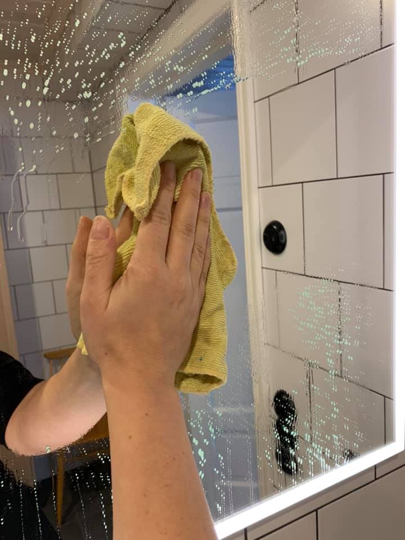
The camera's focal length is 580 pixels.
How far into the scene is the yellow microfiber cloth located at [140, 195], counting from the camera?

It's about 0.459 meters away.

